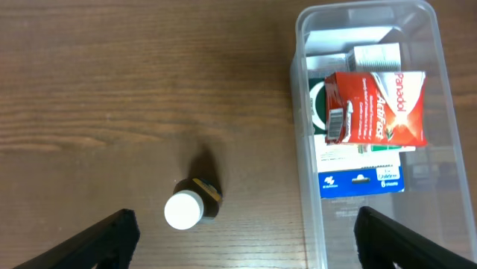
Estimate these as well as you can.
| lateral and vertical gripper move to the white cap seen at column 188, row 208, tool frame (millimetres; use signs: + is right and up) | [-41, -68] |
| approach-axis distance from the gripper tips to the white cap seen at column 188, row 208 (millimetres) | 80 |
